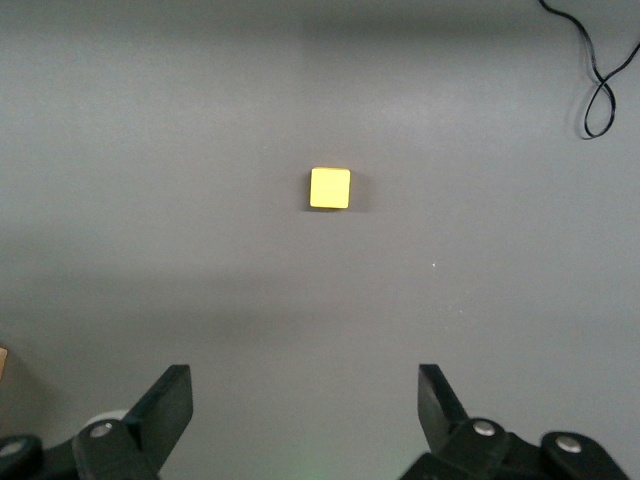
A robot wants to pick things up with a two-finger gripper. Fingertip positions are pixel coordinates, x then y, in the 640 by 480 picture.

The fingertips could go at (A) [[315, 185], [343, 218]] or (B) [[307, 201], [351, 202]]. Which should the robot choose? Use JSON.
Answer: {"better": "B", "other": "finger_hits_object"}

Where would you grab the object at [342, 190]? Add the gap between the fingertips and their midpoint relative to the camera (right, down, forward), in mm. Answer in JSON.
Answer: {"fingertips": [[305, 186], [355, 187]], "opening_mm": 70, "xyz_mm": [11, -76, 542]}

